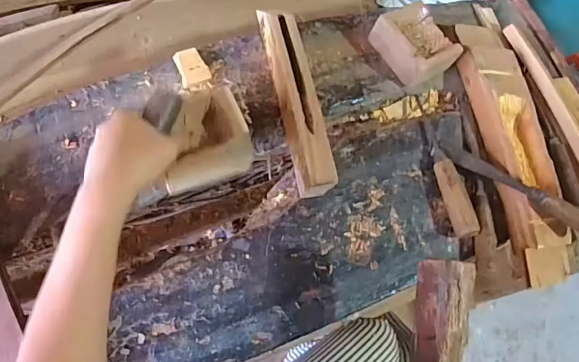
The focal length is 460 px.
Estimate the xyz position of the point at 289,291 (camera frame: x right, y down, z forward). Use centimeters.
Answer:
(0.0, 12.4, 50.5)

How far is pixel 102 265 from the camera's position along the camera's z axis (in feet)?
1.152

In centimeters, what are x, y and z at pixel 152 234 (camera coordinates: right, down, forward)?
(-21.5, 8.1, 69.1)

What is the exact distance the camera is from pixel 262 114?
22.72 inches

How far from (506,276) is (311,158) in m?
0.532

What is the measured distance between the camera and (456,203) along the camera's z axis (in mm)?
552

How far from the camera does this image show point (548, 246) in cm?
54.4

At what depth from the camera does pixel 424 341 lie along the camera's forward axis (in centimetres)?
39.7

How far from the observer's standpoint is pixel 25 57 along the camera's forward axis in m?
0.801

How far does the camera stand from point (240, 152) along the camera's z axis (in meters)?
0.488

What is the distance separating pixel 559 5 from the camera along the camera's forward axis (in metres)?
1.504

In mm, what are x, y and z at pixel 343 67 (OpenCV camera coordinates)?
(75, -159, 621)

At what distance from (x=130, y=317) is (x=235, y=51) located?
14.43 inches

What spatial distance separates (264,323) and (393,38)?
410mm

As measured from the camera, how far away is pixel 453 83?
2.223ft
